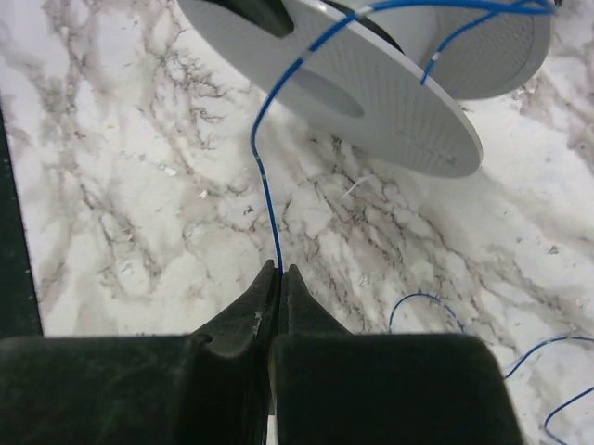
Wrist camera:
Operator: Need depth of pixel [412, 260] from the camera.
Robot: About 290 mm.
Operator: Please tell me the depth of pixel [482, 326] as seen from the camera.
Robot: Roughly 271 mm.
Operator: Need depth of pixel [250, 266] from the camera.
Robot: Looks like 307 mm.
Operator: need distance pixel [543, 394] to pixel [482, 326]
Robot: Roughly 59 mm.
